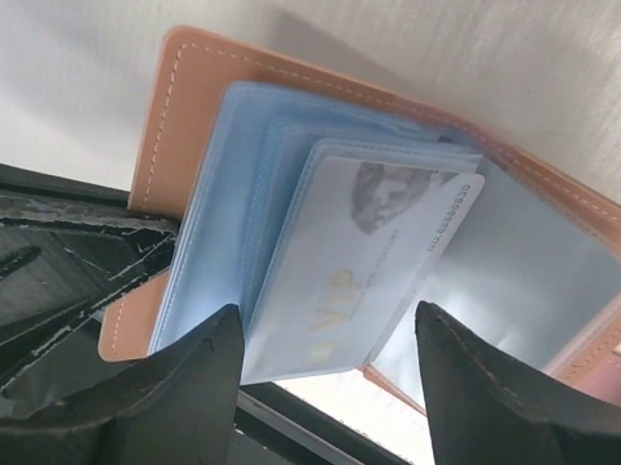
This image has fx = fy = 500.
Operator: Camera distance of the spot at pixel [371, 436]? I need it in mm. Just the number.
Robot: 210
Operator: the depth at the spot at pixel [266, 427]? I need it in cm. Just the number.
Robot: 23.4
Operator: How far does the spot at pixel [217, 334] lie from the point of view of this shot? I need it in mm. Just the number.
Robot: 116
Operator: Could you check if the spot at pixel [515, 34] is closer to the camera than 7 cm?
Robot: No
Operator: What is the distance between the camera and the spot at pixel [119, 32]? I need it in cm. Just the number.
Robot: 17.8
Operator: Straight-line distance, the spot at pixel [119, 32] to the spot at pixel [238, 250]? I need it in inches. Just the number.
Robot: 3.7
